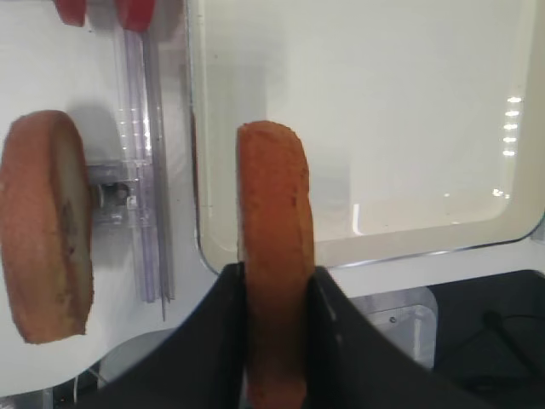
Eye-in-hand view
**Question:** Report the depth value at the point at (329, 172). Report lengths in cm.
**Answer:** 26.7

**Question:** Give the depth of the point at (405, 142) relative to the camera. Report lengths in cm.
**Answer:** 27.8

**Question:** At what distance from the camera does the point at (467, 26) appear (cm)?
**Answer:** 27.0

**Question:** Please compute the straight-line distance between the point at (480, 28) and the point at (417, 100). Report lengths in cm.
**Answer:** 6.2

**Question:** If I drew a straight line from the point at (223, 167) to the point at (467, 26), how long would it be (cm)?
**Answer:** 18.0

**Question:** Could you work out the distance between the point at (36, 14) and the point at (329, 172) (cm)?
**Answer:** 18.0

**Question:** Verify: the point at (480, 28) has smaller depth from the camera than the point at (36, 14).
**Answer:** No

